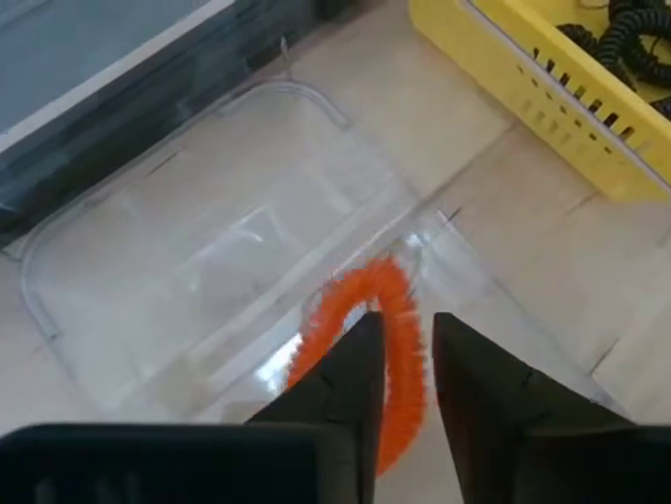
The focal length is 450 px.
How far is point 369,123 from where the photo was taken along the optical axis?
19.5 cm

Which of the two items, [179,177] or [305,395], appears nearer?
[305,395]

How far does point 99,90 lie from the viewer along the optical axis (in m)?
0.187

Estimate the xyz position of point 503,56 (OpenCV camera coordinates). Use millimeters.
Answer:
(63, -73, 166)

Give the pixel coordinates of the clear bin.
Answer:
(129, 266)

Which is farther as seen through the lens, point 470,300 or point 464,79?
point 464,79

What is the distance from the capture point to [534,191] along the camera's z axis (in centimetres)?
18.4

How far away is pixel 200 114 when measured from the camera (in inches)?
7.77

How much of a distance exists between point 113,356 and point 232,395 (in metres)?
0.046

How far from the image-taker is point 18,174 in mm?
184

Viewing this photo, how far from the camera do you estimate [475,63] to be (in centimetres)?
18.6

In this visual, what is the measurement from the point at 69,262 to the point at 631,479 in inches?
7.63

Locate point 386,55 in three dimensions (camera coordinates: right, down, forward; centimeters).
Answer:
(2.3, -8.9, 20.4)

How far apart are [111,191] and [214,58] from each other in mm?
71

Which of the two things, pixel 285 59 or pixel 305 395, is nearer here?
pixel 305 395

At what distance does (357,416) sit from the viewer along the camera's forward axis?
60 millimetres

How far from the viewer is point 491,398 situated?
0.067 m

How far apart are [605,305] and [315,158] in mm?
131
